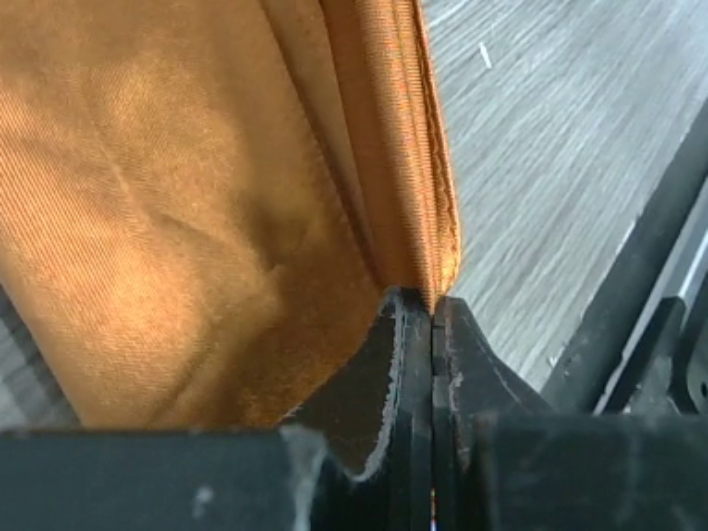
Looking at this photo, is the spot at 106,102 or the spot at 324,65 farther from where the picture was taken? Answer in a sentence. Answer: I think the spot at 324,65.
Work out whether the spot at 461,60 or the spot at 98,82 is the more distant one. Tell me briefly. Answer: The spot at 461,60.
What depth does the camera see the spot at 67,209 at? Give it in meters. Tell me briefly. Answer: 0.144 meters.
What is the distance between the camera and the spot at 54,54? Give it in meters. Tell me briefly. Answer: Somewhere near 0.147 meters.
